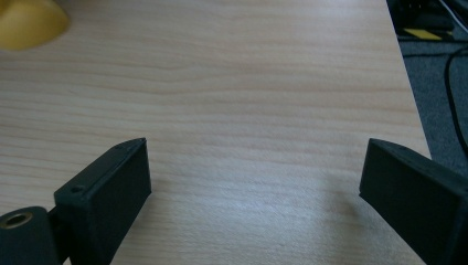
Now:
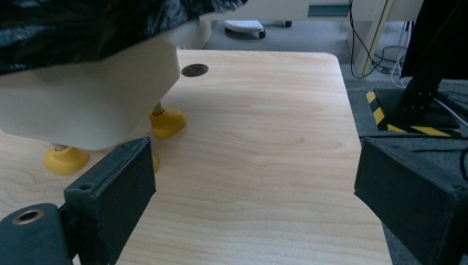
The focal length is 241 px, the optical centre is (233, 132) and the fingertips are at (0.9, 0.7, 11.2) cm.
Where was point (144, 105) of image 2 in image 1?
out of view
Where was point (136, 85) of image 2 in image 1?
out of view
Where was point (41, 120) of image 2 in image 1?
out of view
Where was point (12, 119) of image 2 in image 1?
out of view
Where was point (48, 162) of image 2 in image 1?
out of view
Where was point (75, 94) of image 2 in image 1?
out of view
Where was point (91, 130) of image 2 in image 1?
out of view
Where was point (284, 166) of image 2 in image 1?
[267, 19]
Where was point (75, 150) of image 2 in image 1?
out of view
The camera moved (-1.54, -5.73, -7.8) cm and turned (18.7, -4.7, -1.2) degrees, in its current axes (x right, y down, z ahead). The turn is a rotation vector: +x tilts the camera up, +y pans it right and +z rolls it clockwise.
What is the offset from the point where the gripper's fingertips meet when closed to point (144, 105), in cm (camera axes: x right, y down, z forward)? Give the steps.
Same point in image 1: out of view, so can't triangulate
Estimated depth ~ 22.3 cm
Right of the camera = (x - centre x) * depth / focal length = (144 - 233) * 22.3 / 241 = -8.2 cm
Down from the camera = (y - centre y) * depth / focal length = (105 - 132) * 22.3 / 241 = -2.5 cm
From the fingertips = (right, down, depth) - fingertips = (-8.2, -2.5, 22.3) - (0.9, 0.7, 11.2) = (-9.1, -3.2, 11.1) cm
Is that point where the fingertips would close? no
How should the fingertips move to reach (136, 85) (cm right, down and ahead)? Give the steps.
Same point in image 1: out of view, so can't triangulate
Estimated depth ~ 20.7 cm
Right of the camera = (x - centre x) * depth / focal length = (136 - 233) * 20.7 / 241 = -8.3 cm
Down from the camera = (y - centre y) * depth / focal length = (85 - 132) * 20.7 / 241 = -4.0 cm
From the fingertips = (right, down, depth) - fingertips = (-8.3, -4.0, 20.7) - (0.9, 0.7, 11.2) = (-9.2, -4.7, 9.5) cm
Is that point where the fingertips would close? no
